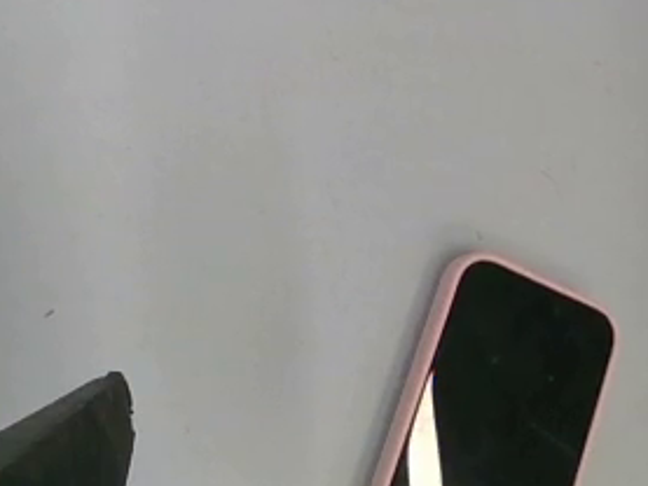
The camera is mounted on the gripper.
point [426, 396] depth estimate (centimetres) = 31.2
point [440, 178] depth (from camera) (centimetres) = 33.4
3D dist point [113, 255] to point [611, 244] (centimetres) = 19.0
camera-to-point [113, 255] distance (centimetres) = 29.4
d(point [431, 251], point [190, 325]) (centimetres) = 9.1
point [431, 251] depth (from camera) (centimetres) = 33.0
